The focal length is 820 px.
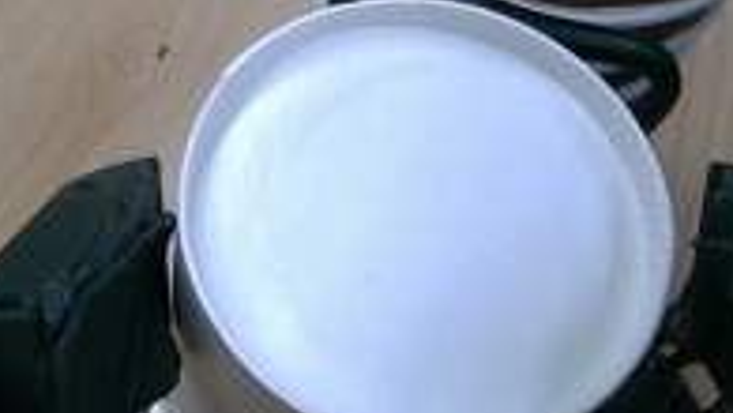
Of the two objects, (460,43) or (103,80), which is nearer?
(460,43)

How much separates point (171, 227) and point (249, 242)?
1.0cm

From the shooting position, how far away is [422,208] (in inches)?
3.51

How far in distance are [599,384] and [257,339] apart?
34 mm

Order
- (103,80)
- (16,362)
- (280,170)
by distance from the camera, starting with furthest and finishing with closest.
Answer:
(103,80) > (280,170) > (16,362)

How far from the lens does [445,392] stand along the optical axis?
81mm

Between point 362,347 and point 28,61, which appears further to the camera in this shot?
point 28,61

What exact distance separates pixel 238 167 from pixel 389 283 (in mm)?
21

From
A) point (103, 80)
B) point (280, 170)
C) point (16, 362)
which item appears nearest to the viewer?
point (16, 362)

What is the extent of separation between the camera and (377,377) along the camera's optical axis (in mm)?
81

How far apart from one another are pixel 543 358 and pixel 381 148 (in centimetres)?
2.9

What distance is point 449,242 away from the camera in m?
0.088

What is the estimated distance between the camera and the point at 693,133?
29.4cm

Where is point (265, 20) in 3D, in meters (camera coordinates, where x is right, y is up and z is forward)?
(-0.037, 0.067, 0.295)

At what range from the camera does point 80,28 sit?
0.940 ft

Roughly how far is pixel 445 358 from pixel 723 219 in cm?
3.9

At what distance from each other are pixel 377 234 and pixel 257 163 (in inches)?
0.61

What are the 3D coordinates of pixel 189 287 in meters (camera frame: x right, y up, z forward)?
(-0.018, -0.008, 0.083)

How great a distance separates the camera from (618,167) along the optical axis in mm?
93

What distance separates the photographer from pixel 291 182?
0.089 metres

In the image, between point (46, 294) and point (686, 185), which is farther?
point (686, 185)

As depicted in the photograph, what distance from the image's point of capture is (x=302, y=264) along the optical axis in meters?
0.086

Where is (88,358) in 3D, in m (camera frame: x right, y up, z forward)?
(-0.026, -0.014, 0.074)
